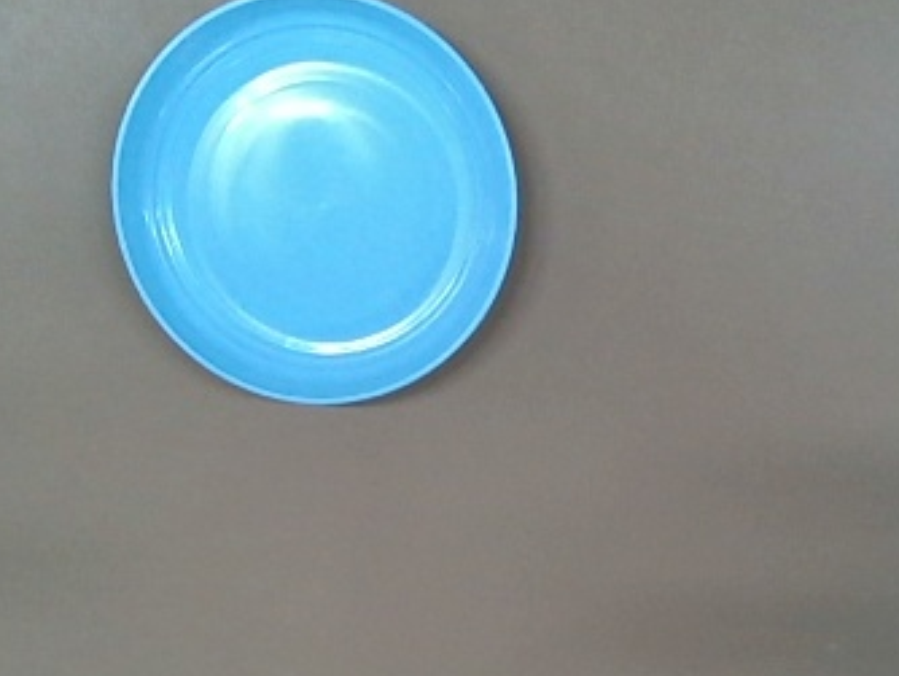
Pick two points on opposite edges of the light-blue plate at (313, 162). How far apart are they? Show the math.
Physical size ≈ 19.9 cm
Edges: (114, 195), (515, 195)
Apparent size = 515 − 114 = 401 px
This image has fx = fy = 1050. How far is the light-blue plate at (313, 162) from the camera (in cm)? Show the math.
Depth = focal length × physical size ÷ apparent size = 1050 × 19.9 ÷ 401 = 52.1 cm
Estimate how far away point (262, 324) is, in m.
0.54
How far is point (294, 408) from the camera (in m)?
0.56
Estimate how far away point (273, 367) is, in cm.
54.0
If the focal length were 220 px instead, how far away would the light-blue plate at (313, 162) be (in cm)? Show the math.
Depth = focal length × physical size ÷ apparent size = 220 × 19.9 ÷ 401 = 10.9 cm
